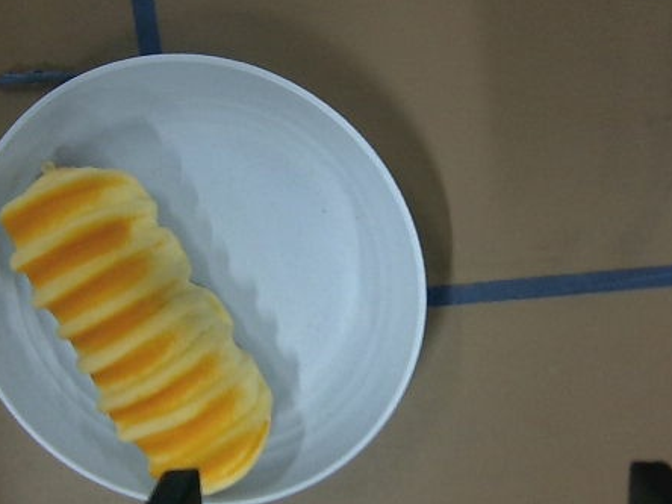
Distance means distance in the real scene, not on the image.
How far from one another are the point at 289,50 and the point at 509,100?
0.095m

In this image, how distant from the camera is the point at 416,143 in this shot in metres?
0.300

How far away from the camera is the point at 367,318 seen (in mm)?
314

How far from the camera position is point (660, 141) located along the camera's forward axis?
0.290 meters

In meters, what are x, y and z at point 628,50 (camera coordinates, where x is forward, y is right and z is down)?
(0.282, 0.120, -0.082)

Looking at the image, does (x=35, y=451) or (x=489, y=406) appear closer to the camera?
(x=489, y=406)

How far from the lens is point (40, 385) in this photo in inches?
12.70

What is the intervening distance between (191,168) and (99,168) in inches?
1.54

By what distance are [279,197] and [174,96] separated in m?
0.061

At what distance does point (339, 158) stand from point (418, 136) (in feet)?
0.118

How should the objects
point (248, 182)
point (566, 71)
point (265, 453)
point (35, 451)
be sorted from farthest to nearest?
point (35, 451), point (265, 453), point (248, 182), point (566, 71)

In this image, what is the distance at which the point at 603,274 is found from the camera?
306 millimetres

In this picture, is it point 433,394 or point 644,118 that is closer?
point 644,118

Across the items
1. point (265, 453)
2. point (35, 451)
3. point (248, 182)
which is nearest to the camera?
point (248, 182)

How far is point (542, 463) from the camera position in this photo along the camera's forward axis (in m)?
0.331

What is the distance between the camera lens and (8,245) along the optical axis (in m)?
0.312

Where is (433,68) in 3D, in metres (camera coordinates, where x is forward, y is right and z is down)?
(0.291, 0.041, -0.077)

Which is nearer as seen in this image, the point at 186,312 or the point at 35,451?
the point at 186,312

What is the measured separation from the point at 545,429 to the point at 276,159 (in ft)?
0.573

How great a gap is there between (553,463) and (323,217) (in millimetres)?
159

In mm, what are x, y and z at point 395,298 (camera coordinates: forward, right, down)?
(302, 26, 20)

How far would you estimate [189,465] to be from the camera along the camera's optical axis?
0.297 meters

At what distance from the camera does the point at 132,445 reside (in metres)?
0.329
